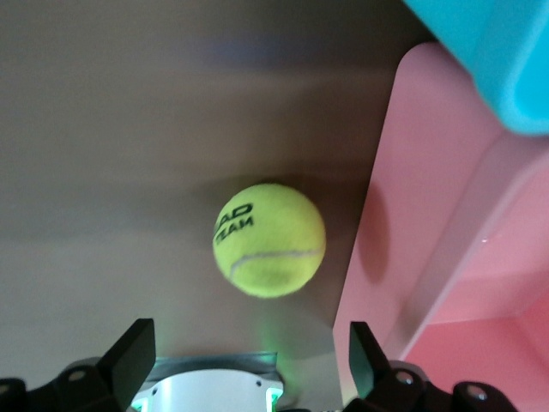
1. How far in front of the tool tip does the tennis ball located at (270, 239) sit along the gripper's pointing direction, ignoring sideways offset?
0.008 meters
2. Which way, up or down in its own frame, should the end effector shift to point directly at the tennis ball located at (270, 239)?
up
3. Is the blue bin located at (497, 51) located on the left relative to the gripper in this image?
no
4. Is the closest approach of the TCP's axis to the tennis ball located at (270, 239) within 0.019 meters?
no
